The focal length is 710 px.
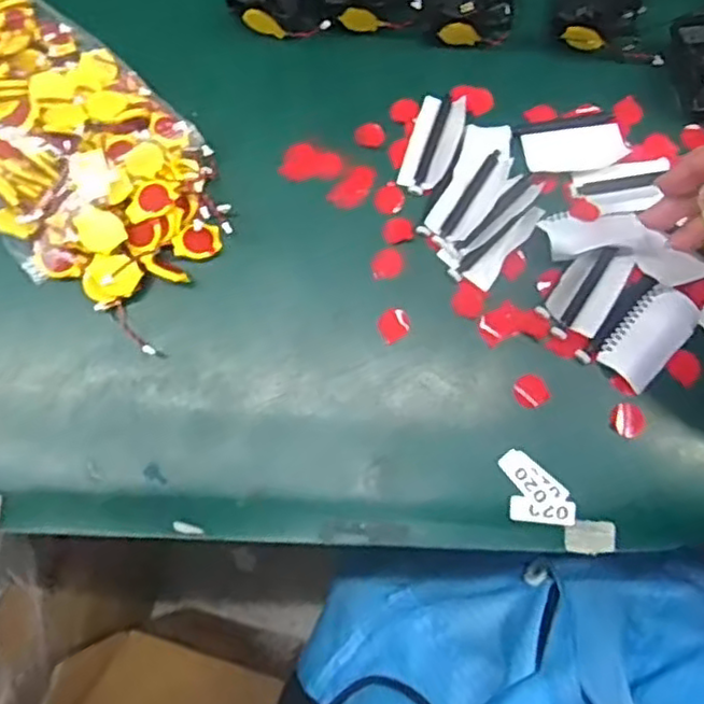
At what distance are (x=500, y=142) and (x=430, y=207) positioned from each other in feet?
0.180

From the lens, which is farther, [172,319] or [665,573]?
[665,573]

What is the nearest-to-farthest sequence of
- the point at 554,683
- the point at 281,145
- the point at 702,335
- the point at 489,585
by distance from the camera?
1. the point at 702,335
2. the point at 281,145
3. the point at 554,683
4. the point at 489,585

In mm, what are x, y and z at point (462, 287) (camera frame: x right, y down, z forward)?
(58, -35, 365)

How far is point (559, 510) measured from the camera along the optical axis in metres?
0.346

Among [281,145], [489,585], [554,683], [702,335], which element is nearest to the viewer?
[702,335]

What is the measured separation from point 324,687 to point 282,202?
1.103 feet

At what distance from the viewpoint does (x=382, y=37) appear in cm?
39.5

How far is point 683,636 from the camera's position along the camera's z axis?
46.2 cm

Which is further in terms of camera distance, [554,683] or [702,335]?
[554,683]

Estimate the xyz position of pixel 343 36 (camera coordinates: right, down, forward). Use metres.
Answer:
(-0.005, -0.189, 0.397)

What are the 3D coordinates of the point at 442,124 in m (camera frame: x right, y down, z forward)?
(0.051, -0.129, 0.378)

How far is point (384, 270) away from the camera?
371 mm

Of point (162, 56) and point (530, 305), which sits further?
point (162, 56)

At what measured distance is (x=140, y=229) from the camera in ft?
1.213

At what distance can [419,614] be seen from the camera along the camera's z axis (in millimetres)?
527

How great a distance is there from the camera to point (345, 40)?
0.396m

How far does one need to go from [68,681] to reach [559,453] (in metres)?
0.586

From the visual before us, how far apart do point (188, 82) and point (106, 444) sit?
0.658ft

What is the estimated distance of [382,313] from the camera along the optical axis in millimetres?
367

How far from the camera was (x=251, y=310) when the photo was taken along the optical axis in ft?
1.231

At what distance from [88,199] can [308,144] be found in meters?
0.116

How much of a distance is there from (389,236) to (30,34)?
0.234 m
